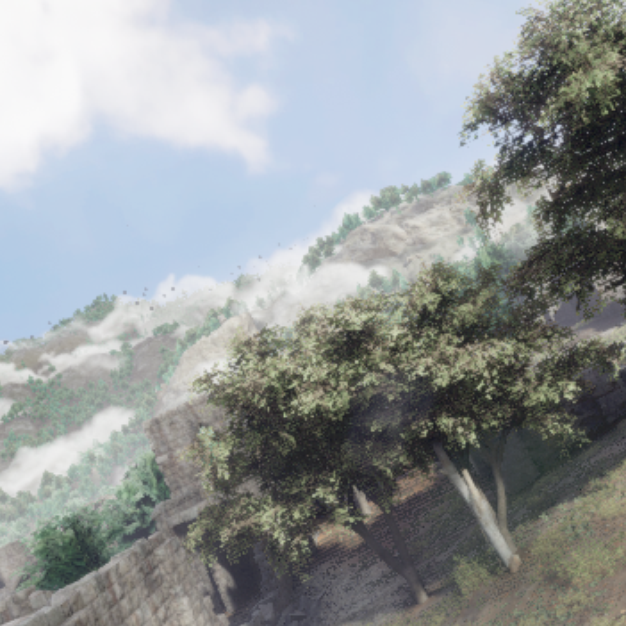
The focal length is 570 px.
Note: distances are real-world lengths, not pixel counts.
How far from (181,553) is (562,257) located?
13626 mm

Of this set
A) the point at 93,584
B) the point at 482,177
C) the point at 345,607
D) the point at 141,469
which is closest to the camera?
the point at 93,584

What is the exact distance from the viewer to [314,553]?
97.2 feet

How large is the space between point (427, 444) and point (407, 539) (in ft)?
38.6

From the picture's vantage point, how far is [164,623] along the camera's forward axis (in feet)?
46.5

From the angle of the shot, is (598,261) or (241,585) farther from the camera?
(241,585)

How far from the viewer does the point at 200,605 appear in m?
15.9

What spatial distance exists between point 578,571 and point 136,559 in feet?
34.9

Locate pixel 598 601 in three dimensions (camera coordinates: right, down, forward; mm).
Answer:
(5933, 6074, 11750)

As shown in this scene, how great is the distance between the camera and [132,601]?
43.4 ft

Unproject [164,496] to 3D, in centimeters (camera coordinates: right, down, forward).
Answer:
(-1111, 1386, 4183)

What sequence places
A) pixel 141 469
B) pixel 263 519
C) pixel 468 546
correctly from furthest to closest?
pixel 141 469
pixel 468 546
pixel 263 519

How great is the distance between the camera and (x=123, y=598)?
510 inches

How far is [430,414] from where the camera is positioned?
14.3m

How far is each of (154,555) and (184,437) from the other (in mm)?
16205

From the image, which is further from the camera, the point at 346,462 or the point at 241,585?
the point at 241,585

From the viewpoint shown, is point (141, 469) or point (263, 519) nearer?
point (263, 519)

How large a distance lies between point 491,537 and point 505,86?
1148cm

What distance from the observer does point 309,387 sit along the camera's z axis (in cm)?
1584

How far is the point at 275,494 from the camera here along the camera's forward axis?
61.9 ft

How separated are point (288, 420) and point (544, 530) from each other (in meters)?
7.91

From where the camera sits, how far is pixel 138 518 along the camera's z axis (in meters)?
45.4

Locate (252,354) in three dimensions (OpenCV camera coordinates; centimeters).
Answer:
(-206, 145, 1905)
